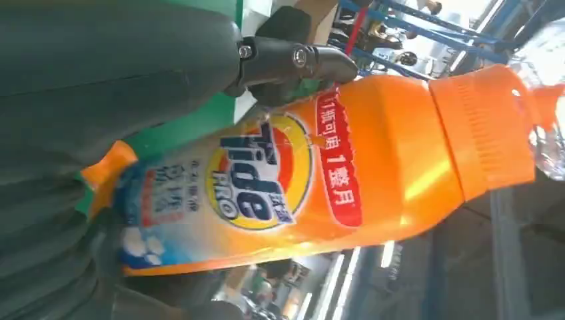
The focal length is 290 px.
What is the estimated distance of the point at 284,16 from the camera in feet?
2.674

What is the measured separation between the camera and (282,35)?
80.3 centimetres

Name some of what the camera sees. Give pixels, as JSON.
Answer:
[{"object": "held bottle", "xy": [320, 173]}]
